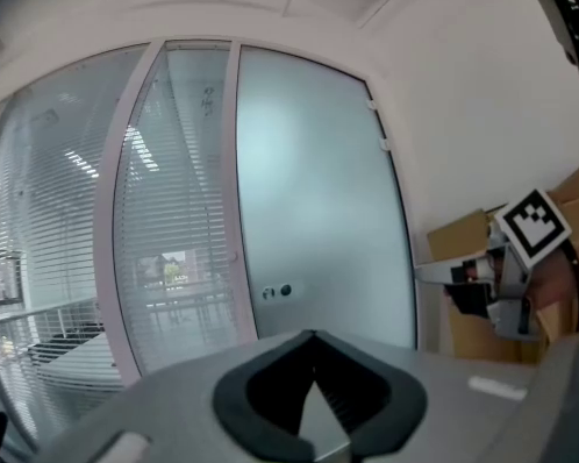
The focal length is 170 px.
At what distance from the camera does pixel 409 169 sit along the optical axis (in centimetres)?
88.6

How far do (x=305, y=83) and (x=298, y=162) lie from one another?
0.523 metres

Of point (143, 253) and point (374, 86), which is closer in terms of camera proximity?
point (143, 253)

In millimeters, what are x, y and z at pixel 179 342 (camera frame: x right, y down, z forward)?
(-346, 334, 438)

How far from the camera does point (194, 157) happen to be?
0.544 metres

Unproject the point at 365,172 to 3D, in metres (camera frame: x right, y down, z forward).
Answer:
(0.369, -0.295, 0.798)

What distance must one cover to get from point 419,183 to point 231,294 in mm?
1155

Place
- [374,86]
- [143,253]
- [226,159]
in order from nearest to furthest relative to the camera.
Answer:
[143,253], [226,159], [374,86]

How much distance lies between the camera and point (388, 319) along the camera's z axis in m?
0.705

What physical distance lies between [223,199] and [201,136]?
0.832ft

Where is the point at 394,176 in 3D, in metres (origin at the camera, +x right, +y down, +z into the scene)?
(0.584, -0.320, 0.869)

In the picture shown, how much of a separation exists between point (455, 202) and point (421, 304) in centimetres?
57.6

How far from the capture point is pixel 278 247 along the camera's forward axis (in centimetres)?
60.6

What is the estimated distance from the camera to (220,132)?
0.582m

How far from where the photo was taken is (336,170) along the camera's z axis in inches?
29.17

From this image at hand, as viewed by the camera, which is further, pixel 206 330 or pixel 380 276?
pixel 380 276

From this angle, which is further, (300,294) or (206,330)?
(300,294)

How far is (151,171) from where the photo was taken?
0.491m

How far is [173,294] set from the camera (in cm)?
46.3

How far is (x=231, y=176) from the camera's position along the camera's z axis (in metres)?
0.570

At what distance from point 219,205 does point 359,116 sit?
2.963 feet

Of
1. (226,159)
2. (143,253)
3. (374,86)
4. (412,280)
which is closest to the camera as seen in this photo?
(143,253)

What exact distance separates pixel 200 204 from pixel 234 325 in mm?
396
